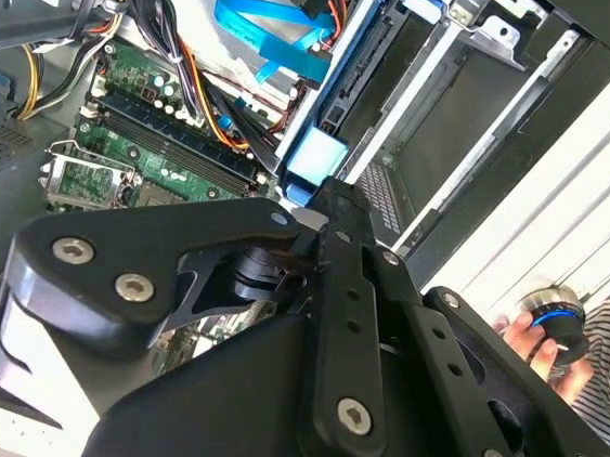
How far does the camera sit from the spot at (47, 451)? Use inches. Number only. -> 25.3
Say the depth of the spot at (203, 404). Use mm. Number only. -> 64
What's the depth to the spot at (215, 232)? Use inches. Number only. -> 3.9
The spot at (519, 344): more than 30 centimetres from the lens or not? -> yes
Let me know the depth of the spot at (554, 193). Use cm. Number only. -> 38.8
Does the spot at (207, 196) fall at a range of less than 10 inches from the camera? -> no
